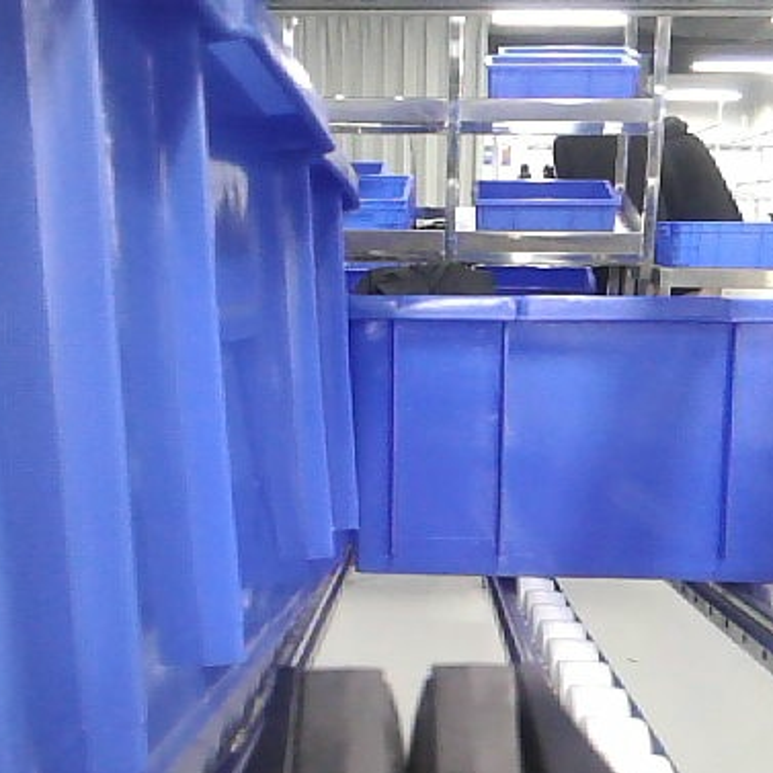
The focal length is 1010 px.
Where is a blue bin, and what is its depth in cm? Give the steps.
Position in the image: (692, 439)
Edge pixels: (633, 298), (633, 575)
Span in the image = 575 - 298 = 277 px
Actual span ~ 17.1 cm
Distance from the camera = focal length * actual span / span in the image = 1010 * 17.1 / 277 = 62.4 cm
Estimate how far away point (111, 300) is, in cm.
20.4
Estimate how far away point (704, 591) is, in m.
0.65
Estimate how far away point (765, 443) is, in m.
0.62
